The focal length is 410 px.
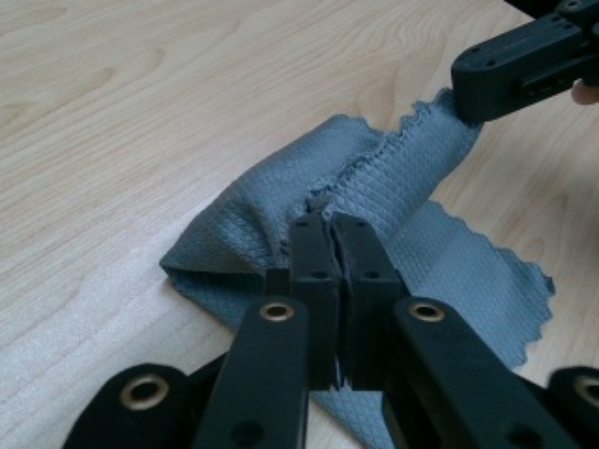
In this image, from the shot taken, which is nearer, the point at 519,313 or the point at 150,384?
the point at 150,384

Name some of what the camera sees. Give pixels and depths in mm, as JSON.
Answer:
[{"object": "cloth", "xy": [255, 232], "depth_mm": 113}]

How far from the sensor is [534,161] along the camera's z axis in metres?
0.264

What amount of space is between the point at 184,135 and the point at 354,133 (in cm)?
8.7

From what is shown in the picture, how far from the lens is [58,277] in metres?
0.144

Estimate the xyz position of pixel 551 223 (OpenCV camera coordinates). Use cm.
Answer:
(14.3, -0.1, 23.4)

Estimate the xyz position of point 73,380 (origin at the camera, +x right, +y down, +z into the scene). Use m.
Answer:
(-0.073, 0.050, 0.128)

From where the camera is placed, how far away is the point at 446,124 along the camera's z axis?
5.68 inches

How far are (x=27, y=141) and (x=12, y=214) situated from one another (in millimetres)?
39

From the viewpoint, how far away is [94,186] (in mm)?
170

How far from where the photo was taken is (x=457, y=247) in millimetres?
200

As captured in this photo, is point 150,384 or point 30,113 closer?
point 150,384

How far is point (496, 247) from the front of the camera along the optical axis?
0.684ft

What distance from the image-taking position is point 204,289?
0.496 feet

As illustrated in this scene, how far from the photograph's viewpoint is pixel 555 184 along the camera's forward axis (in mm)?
256

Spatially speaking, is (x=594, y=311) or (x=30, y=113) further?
(x=594, y=311)

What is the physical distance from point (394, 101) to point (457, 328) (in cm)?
21.8

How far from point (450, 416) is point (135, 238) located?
0.459 ft
